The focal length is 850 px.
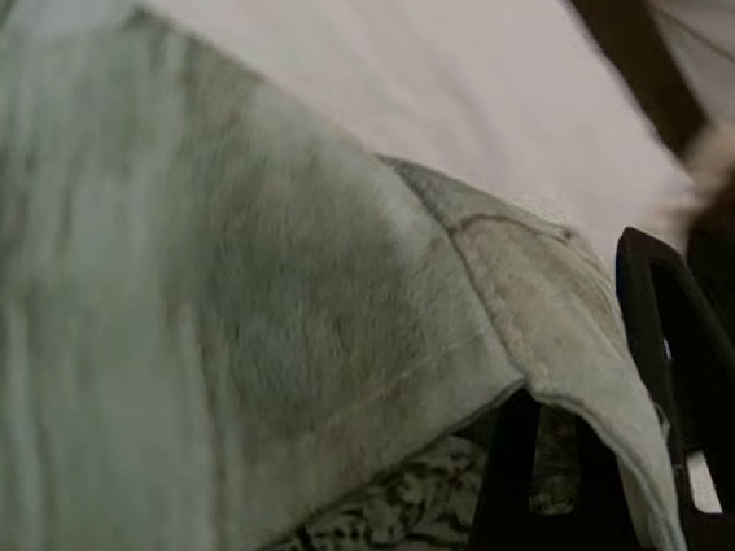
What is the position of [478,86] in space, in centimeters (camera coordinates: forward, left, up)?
(56.4, -7.7, 12.8)

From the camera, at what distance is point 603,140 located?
1.889 ft

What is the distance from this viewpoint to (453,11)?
58.8 cm

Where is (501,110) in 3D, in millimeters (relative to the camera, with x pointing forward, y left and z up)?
(560, -91, 111)

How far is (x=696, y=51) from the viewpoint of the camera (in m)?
1.009

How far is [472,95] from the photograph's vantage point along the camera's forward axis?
21.96 inches

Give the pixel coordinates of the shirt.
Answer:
(154, 340)

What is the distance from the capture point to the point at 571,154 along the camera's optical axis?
561 millimetres

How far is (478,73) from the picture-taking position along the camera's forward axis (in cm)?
56.8

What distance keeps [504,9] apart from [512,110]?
0.090m

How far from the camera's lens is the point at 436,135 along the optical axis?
0.535m

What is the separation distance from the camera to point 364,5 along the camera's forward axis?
0.568 metres
